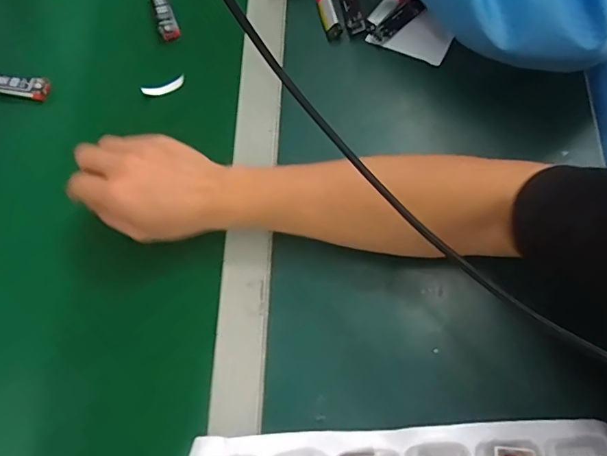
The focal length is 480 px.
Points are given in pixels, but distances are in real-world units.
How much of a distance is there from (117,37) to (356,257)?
0.353 metres

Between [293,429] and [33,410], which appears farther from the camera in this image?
[33,410]

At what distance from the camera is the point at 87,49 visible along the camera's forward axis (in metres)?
0.535

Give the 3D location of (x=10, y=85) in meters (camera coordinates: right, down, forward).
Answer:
(-0.291, -0.145, 0.514)

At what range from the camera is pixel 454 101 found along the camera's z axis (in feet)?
1.493

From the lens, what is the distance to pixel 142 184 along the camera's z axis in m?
0.392

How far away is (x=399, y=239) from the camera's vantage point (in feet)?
1.246

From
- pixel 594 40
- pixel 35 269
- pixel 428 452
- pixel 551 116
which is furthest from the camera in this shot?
pixel 35 269

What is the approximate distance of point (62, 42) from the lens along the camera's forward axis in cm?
55.8

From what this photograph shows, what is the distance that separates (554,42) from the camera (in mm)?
338

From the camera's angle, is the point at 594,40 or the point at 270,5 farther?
the point at 270,5

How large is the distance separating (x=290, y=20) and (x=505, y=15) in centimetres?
23.1

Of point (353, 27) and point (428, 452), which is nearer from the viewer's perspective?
point (428, 452)

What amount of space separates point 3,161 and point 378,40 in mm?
494

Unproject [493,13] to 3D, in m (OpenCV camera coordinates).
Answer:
(0.151, -0.169, 0.359)

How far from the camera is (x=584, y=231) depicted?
290mm

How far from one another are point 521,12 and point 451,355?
0.272 m

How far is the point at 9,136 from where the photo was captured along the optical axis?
64.4 cm

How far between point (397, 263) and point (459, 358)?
0.091 m

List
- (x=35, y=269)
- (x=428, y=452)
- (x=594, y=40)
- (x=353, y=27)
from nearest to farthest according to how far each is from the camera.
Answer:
(x=594, y=40)
(x=428, y=452)
(x=353, y=27)
(x=35, y=269)

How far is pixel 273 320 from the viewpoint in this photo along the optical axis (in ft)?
1.355

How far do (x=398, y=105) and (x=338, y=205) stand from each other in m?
0.156

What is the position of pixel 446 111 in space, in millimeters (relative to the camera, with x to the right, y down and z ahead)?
(143, -116, 460)
